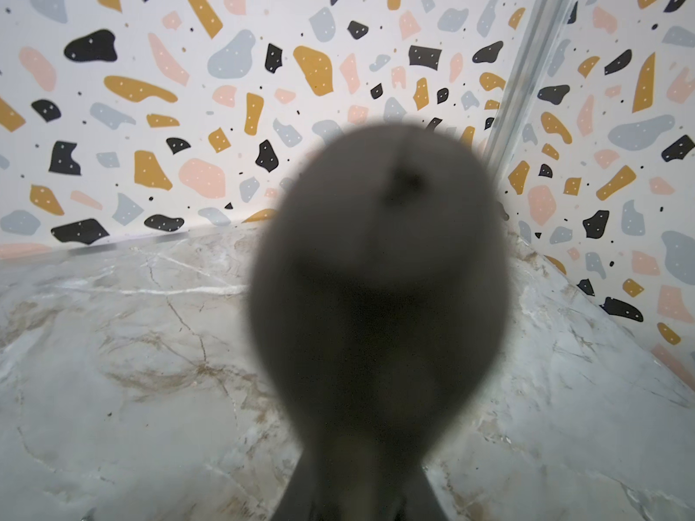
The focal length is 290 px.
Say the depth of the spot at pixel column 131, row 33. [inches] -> Maybe 12.3 in.
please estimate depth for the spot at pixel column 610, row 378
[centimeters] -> Around 29.5 cm.
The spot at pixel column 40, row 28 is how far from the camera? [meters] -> Estimated at 0.293 m.
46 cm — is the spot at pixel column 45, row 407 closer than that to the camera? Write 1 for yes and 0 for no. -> 1
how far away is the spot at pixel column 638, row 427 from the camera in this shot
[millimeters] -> Approximately 263 mm.
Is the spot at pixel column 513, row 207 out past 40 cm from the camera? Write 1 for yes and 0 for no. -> 1
